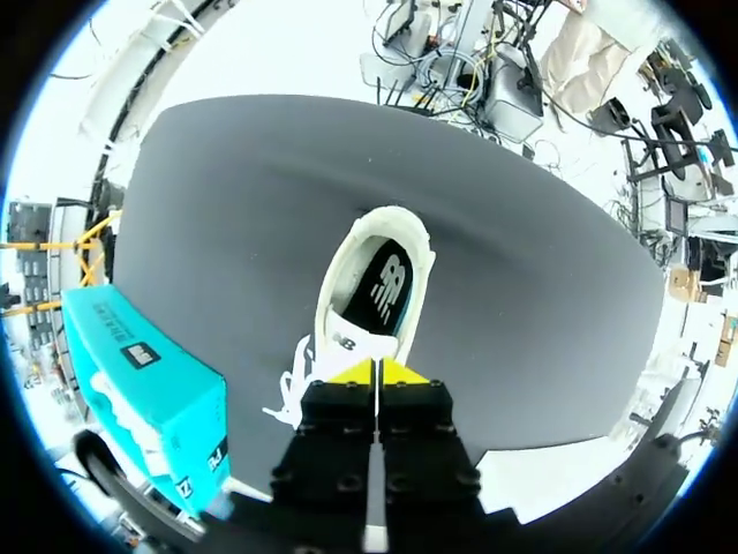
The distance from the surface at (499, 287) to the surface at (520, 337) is 7.4 centimeters.
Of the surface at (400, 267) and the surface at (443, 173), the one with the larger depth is the surface at (443, 173).
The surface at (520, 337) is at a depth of 25.7 centimeters.
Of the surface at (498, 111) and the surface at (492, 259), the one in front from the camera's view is the surface at (492, 259).
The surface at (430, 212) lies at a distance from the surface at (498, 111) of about 82.7 centimeters.
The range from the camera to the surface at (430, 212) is 25.5 centimeters.
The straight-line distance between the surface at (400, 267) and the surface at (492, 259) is 12.0 centimeters.
